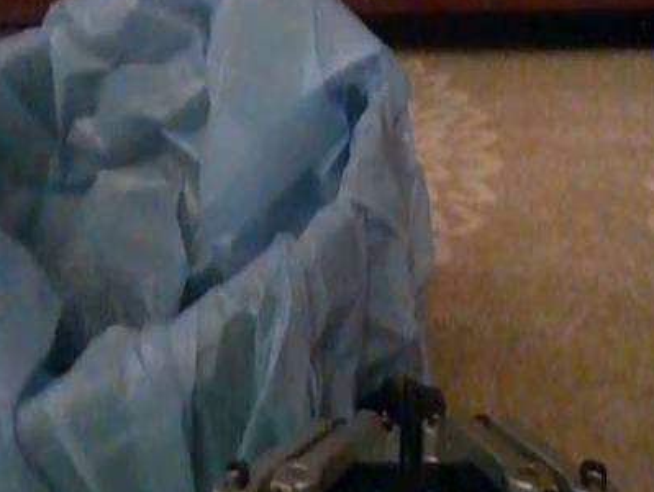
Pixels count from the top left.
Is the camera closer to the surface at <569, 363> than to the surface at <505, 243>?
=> Yes
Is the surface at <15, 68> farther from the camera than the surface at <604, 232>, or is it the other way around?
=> The surface at <604, 232>
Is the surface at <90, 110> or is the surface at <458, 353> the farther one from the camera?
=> The surface at <458, 353>
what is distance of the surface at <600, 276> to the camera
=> 47.2 cm
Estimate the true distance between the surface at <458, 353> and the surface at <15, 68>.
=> 34.6 cm
